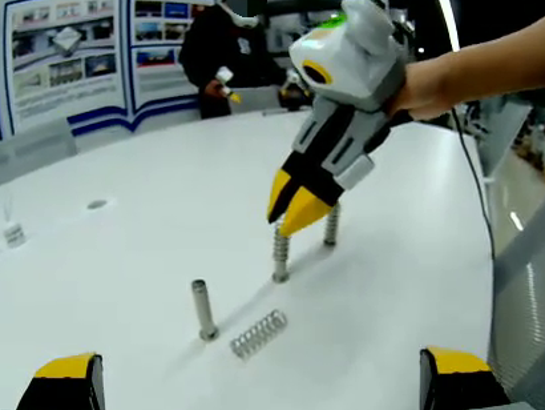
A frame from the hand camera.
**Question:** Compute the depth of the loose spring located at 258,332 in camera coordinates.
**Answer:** 21.4 centimeters

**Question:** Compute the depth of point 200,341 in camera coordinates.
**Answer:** 20.9 centimeters

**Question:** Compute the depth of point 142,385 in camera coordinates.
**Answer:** 16.4 centimeters

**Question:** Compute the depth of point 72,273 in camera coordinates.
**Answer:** 27.4 centimeters

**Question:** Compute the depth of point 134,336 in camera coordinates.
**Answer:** 20.6 centimeters

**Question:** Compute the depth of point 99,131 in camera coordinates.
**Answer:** 185.0 centimeters

